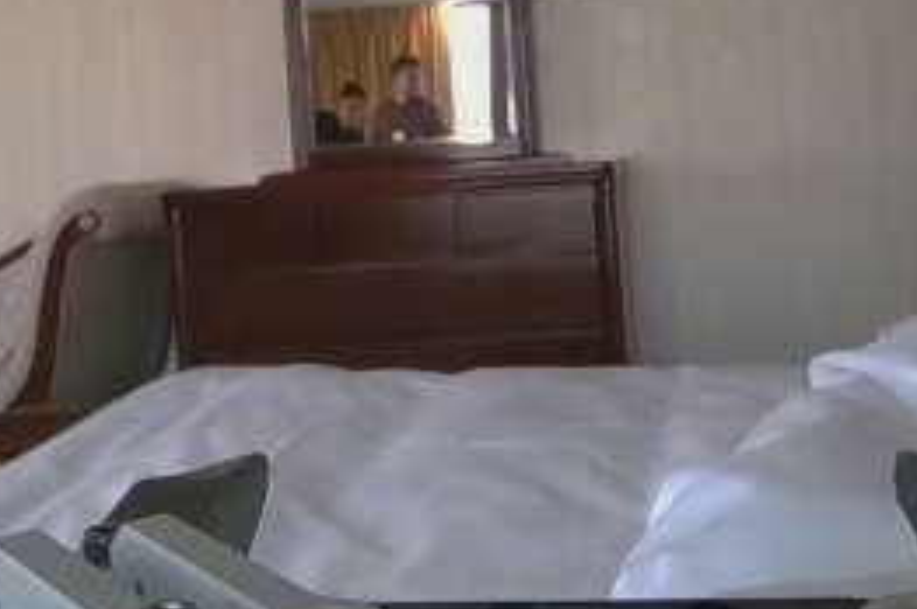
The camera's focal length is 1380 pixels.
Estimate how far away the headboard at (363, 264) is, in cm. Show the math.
Actual size: about 112.5 cm
Opposite edges: (176, 264), (617, 264)
Size in pixels = 617 - 176 = 441 px
Distance from the camera = focal length * actual size / size in pixels = 1380 * 112.5 / 441 = 352.0 cm
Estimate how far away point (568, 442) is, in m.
1.39
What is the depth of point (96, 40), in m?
4.04
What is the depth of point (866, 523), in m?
0.39
